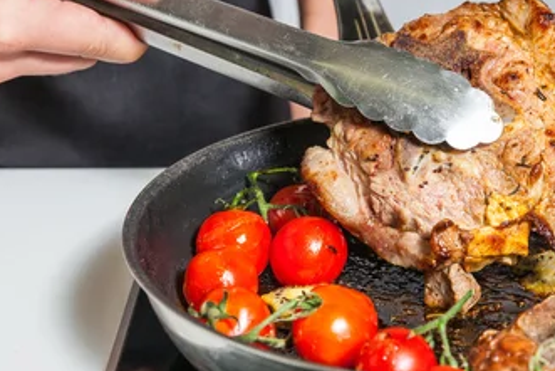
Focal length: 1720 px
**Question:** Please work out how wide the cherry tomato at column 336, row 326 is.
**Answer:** around 0.033 metres

